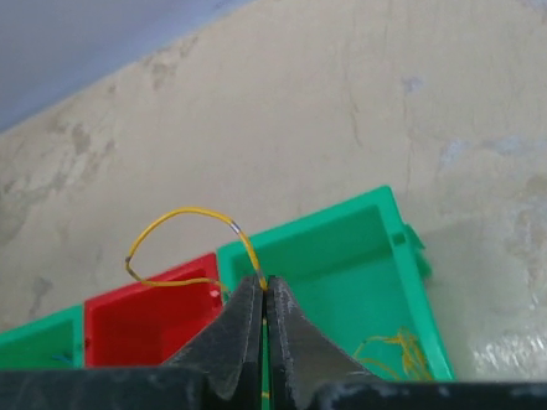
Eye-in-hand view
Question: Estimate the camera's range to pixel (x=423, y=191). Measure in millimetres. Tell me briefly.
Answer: The estimated depth of pixel (x=423, y=191) from the camera is 357mm.

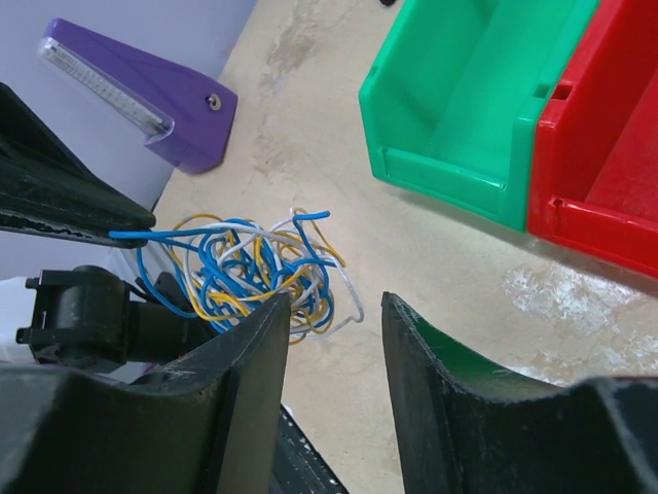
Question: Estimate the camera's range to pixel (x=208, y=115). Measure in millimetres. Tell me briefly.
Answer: The estimated depth of pixel (x=208, y=115) from the camera is 495mm.

